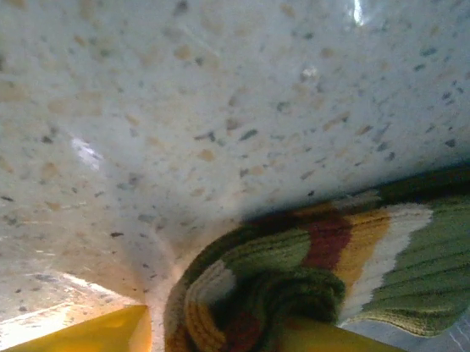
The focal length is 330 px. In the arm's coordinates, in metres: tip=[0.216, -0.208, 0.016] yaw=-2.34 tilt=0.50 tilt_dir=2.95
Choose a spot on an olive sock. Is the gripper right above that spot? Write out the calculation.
Olive sock: at (267, 280)
Where the gripper would land: (196, 298)
Offset right in the picture ≈ 0.015 m
Offset up in the picture ≈ 0.022 m
Picture right, in the arm's axes = (cos(yaw), sin(yaw)) = (cos(-2.34), sin(-2.34)) = (-0.696, -0.718)
Picture up, in the arm's axes = (-sin(yaw), cos(yaw)) = (0.718, -0.696)
Move = offset right × picture right + offset up × picture up = 0.015 × (-0.696, -0.718) + 0.022 × (0.718, -0.696) = (0.005, -0.026) m
New position = tip + move = (0.216, -0.208) + (0.005, -0.026) = (0.221, -0.234) m
Length of the move = √(0.005² + (-0.026)²) = 0.026 m
Lined up (within 0.02 m)? 0.026 ≥ 0.02, so no
